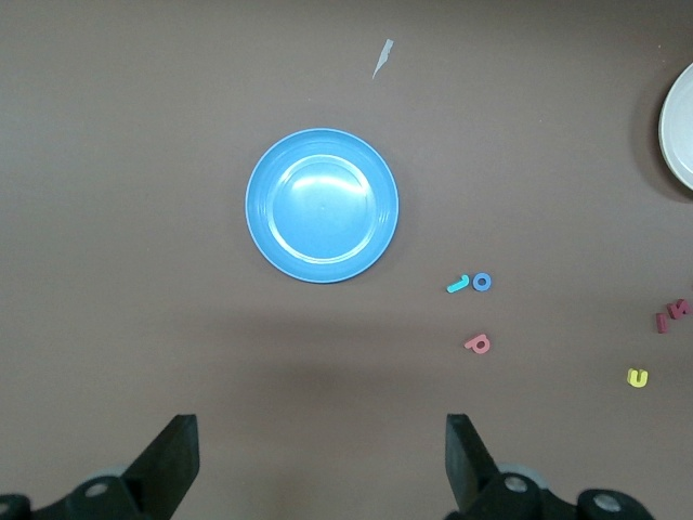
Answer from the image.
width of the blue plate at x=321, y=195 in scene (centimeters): 19.7
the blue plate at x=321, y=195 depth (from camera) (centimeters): 55.6
